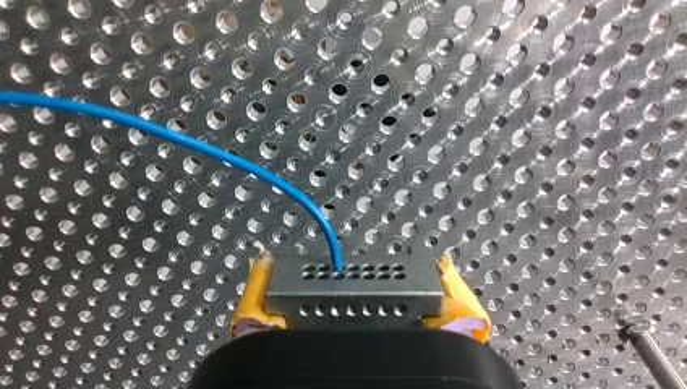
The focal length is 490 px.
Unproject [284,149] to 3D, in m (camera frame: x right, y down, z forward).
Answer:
(-0.030, -0.029, 0.241)

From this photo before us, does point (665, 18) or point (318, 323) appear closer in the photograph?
point (318, 323)

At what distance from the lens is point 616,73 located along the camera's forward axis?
219 millimetres

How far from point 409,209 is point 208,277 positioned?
121 millimetres

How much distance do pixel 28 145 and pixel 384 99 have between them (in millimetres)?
177

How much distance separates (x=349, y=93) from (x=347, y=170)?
4.0cm

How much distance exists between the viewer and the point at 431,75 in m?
0.221

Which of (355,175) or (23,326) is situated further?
(23,326)

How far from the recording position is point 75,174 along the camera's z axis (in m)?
0.250

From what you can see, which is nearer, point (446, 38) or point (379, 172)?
point (446, 38)

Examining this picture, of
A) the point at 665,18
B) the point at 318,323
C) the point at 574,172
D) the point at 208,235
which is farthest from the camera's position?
the point at 208,235

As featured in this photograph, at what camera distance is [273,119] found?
233mm

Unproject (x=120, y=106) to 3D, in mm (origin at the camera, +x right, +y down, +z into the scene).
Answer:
(-106, -48, 232)

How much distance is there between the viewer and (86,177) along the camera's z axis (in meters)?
0.251

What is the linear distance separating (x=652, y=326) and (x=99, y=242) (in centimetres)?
32.1

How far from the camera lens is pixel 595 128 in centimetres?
23.2

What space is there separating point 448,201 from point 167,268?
0.162 m

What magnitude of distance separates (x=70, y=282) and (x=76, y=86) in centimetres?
12.0

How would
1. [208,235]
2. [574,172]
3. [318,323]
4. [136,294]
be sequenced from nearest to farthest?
[318,323] → [574,172] → [208,235] → [136,294]

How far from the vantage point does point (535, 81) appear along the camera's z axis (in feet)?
0.727

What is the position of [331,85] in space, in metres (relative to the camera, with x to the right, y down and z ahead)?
(-0.007, -0.057, 0.224)

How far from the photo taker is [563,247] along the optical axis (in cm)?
26.4

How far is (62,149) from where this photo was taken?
0.246m
